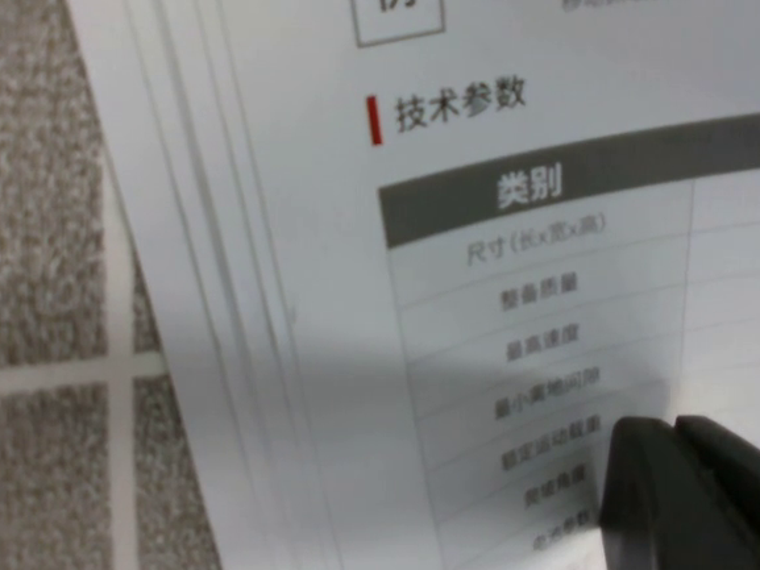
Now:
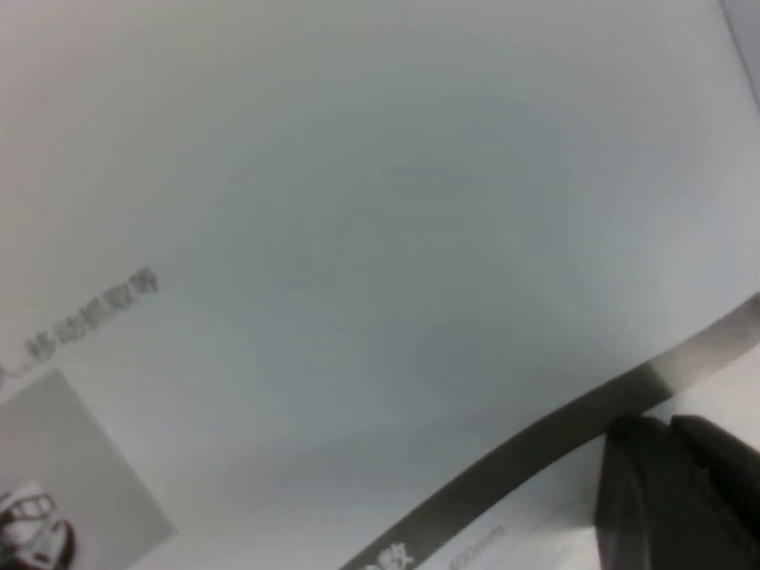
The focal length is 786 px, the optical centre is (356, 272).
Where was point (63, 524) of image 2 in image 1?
out of view
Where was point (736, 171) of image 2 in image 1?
out of view
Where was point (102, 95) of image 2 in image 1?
out of view
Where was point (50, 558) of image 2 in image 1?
out of view
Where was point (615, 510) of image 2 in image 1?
on the gripper
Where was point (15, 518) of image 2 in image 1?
out of view
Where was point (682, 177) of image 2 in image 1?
out of view
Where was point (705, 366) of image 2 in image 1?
out of view
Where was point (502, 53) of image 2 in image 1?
out of view
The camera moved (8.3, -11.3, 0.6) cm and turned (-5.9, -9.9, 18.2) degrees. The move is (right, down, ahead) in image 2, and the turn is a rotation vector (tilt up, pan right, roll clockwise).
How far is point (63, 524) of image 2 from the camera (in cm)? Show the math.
In image 1: out of view, so can't triangulate
Depth ~ 9.1 cm
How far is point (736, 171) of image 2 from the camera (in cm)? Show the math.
In image 1: out of view, so can't triangulate
Depth ~ 11.4 cm
